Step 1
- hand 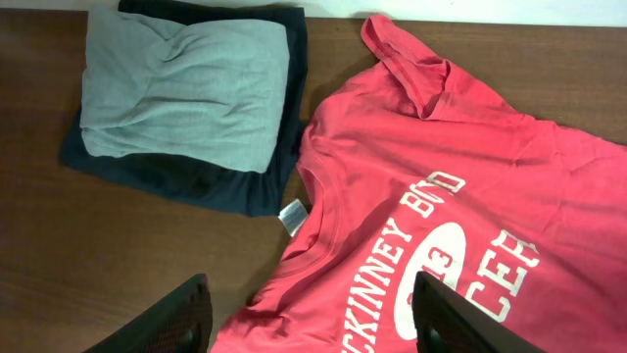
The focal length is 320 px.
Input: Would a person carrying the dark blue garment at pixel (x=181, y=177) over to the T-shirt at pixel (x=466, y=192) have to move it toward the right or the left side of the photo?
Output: right
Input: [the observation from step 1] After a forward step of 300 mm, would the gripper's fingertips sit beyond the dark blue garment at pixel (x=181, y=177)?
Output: Yes
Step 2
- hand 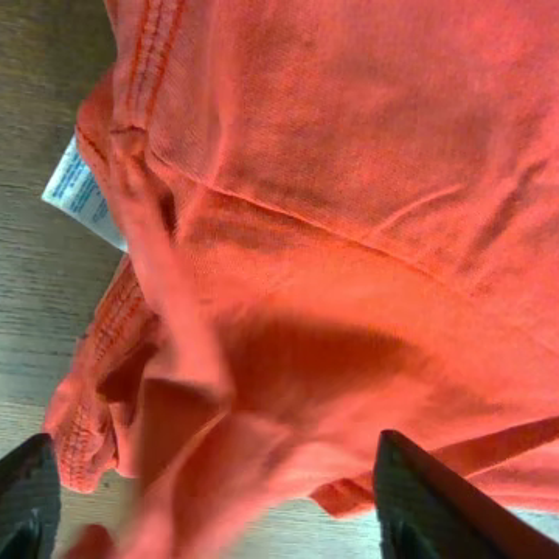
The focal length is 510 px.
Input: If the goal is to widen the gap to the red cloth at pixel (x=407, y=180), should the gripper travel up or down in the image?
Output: down
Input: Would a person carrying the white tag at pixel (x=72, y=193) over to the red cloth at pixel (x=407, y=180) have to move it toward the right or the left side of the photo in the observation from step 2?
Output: right
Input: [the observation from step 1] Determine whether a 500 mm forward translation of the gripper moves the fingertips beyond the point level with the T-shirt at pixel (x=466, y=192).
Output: Yes
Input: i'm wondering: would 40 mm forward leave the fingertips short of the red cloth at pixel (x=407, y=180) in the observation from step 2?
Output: Yes
